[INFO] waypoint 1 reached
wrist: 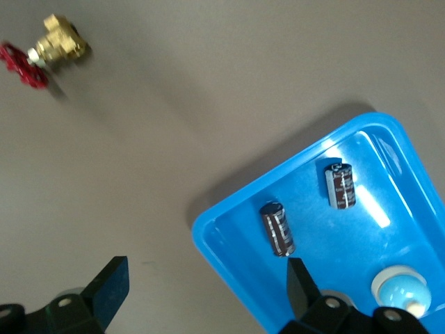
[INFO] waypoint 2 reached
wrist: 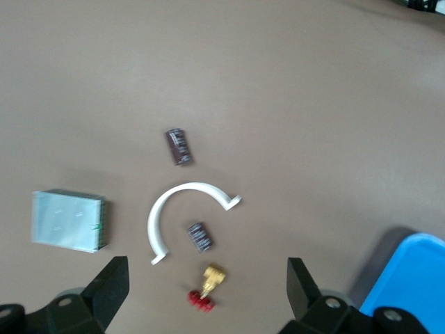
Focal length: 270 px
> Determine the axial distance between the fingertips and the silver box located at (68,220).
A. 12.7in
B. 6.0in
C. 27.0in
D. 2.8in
A. 12.7in
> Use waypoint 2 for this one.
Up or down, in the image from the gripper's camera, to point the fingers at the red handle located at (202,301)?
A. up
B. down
B. down
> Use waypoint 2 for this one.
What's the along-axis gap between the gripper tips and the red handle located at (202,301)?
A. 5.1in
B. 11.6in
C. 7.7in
B. 11.6in
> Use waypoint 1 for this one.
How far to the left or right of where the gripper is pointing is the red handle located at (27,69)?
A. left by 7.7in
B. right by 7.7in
A. left by 7.7in
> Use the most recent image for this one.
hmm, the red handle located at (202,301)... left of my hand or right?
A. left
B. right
A. left
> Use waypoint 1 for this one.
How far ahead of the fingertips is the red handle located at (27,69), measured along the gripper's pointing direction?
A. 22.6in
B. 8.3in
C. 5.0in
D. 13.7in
C. 5.0in
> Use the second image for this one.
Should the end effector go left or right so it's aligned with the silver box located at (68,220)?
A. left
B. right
A. left
